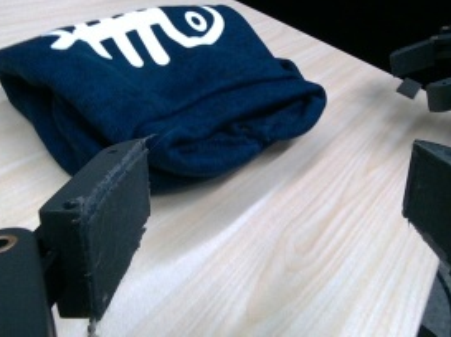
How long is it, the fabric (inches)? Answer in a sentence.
I'd put the fabric at 8.2 inches.

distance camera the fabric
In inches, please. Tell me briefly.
Approximately 9.8 inches.

